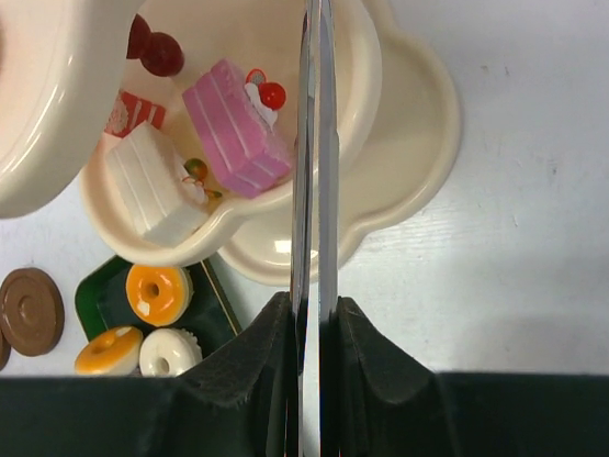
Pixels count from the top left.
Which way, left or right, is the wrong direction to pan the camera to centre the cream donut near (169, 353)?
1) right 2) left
1)
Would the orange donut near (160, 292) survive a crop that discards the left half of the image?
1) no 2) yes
1)
